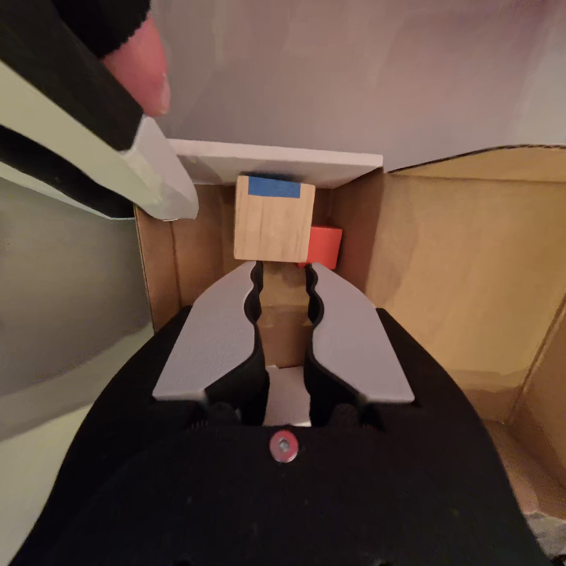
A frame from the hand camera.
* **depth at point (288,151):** 9.6 centimeters
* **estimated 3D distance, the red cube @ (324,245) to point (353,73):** 10.1 centimeters
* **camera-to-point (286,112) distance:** 13.8 centimeters
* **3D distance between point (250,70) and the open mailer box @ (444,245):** 13.7 centimeters
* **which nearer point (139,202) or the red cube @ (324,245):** point (139,202)
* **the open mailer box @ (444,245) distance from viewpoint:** 11.9 centimeters
